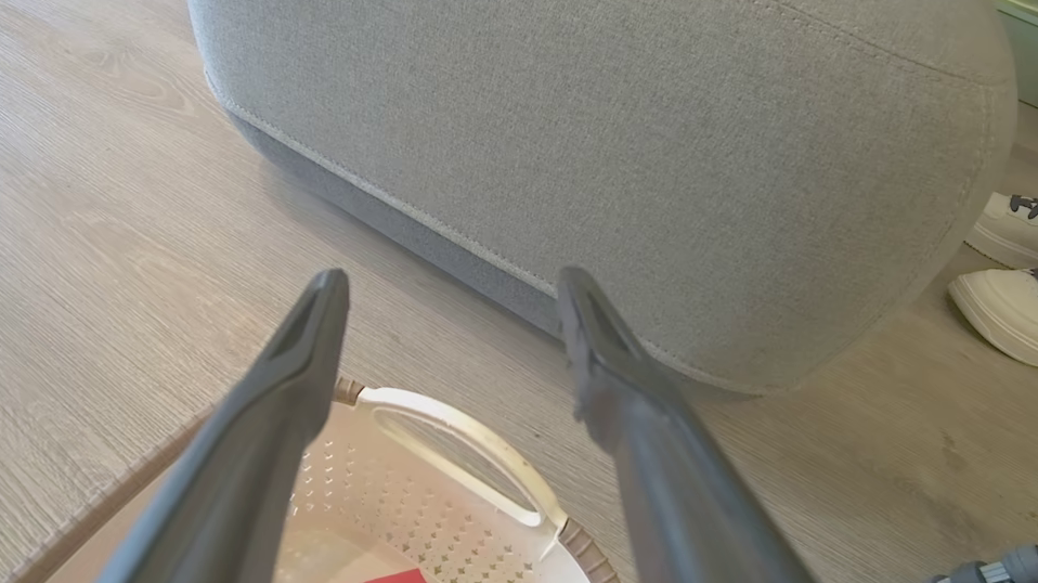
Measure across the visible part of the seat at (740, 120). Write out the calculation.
Real span ≈ 53.2 cm
Edge pixels: (233, 120), (1015, 120)
Span in the image = 1015 - 233 = 782 px
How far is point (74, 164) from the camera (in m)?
0.528
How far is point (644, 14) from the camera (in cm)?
26.1
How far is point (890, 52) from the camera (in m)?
0.233
